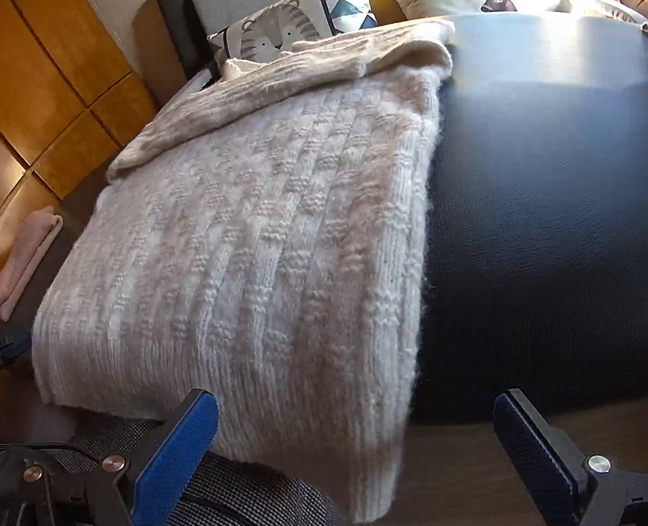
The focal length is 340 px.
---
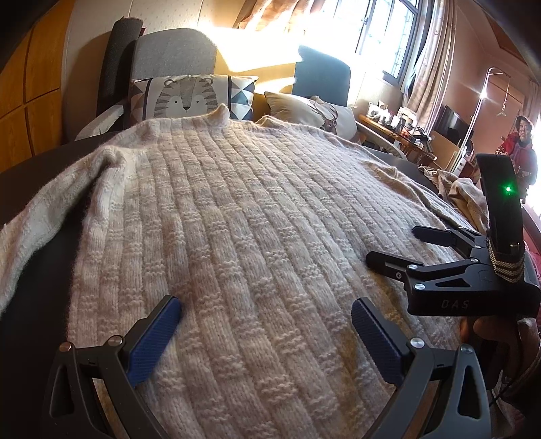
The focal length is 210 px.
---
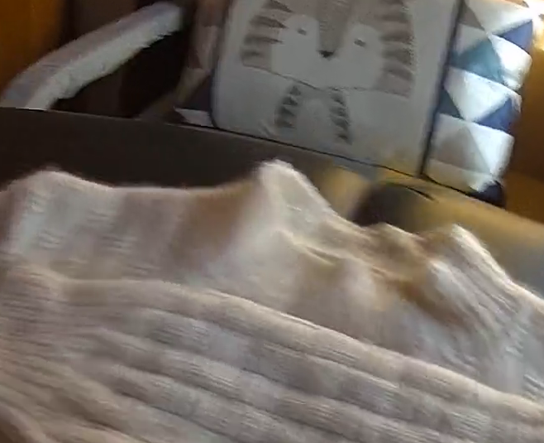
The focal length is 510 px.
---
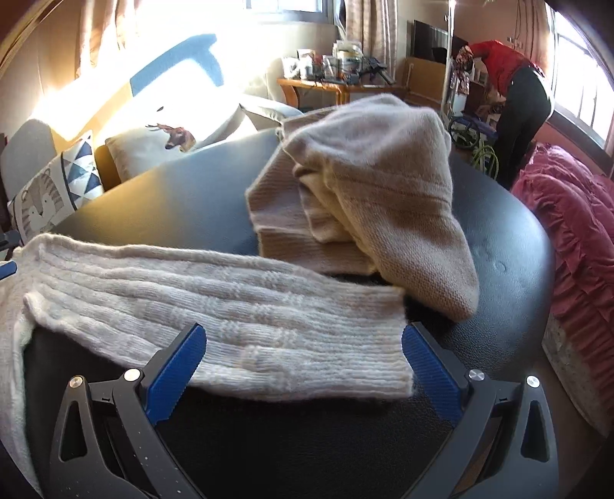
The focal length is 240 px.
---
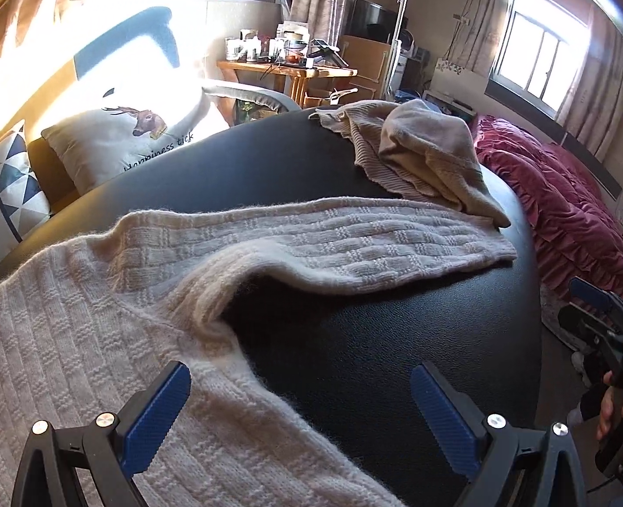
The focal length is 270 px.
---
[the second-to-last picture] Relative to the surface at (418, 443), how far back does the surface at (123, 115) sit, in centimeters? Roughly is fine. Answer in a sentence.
Along the depth axis, the surface at (123, 115) lies beyond the surface at (418, 443) by 46 cm.

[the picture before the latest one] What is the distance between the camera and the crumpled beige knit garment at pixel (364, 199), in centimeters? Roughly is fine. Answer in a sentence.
From the lens, the crumpled beige knit garment at pixel (364, 199) is about 17 cm away.

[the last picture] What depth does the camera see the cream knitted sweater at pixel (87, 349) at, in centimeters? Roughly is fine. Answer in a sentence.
The cream knitted sweater at pixel (87, 349) lies at roughly 13 cm from the camera.

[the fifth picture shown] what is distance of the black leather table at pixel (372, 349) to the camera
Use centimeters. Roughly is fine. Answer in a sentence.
Measured from the camera, the black leather table at pixel (372, 349) is 17 cm away.

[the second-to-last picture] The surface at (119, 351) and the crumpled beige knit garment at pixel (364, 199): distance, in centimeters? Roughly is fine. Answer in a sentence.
As the crow flies, the surface at (119, 351) to the crumpled beige knit garment at pixel (364, 199) is 22 cm.

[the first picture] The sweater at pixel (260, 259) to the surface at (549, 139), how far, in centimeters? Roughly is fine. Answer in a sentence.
The actual distance between the sweater at pixel (260, 259) and the surface at (549, 139) is close to 20 cm.

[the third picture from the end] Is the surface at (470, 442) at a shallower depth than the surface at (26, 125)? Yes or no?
Yes

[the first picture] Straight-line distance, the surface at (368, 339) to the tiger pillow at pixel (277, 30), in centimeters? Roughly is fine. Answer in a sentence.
A string stretched from the surface at (368, 339) to the tiger pillow at pixel (277, 30) would measure 100 cm.

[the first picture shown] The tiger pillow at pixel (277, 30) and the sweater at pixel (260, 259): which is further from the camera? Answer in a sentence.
Looking at the tiger pillow at pixel (277, 30) and the sweater at pixel (260, 259), the one further back is the tiger pillow.

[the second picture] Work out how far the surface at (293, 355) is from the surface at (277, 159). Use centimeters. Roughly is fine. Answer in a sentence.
A string stretched from the surface at (293, 355) to the surface at (277, 159) would measure 23 cm.

